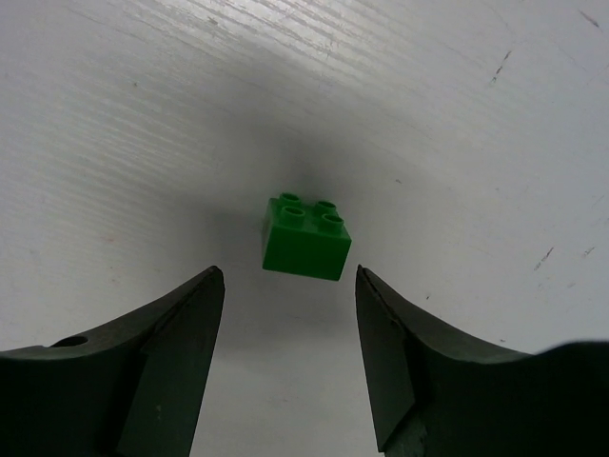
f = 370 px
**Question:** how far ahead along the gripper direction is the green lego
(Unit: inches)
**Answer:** 0.3

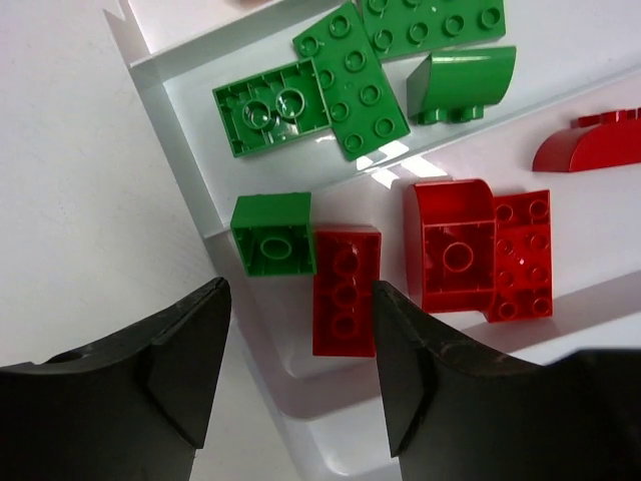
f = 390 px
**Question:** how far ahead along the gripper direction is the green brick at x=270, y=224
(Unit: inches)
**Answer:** 0.8

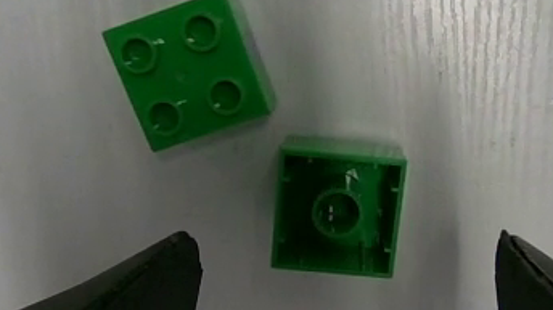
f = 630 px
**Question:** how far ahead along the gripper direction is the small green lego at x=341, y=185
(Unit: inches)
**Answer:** 0.7

